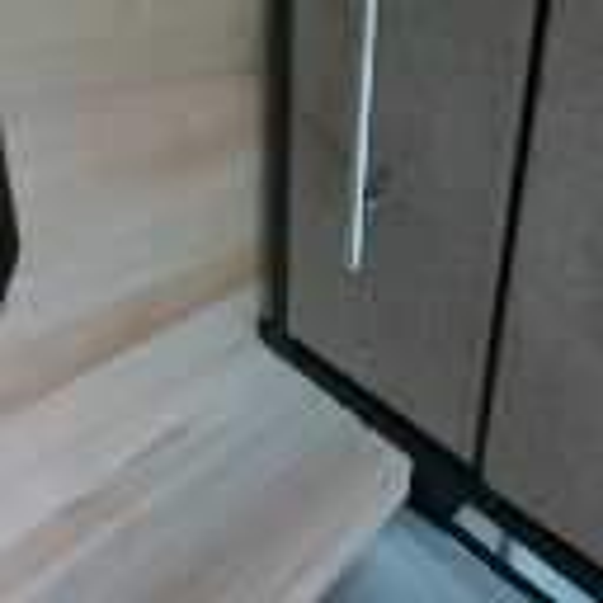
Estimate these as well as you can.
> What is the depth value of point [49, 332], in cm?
Point [49, 332] has a depth from the camera of 43.2 centimetres.
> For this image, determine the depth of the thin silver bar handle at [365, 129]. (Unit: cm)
The thin silver bar handle at [365, 129] appears at a camera distance of 47.5 centimetres.
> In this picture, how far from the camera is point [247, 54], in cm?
Measured from the camera, point [247, 54] is 51.8 centimetres away.
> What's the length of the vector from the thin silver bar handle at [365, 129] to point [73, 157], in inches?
The distance separating the thin silver bar handle at [365, 129] and point [73, 157] is roughly 8.8 inches.
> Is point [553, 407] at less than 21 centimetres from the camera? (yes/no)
no
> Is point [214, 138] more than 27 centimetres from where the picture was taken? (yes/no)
yes
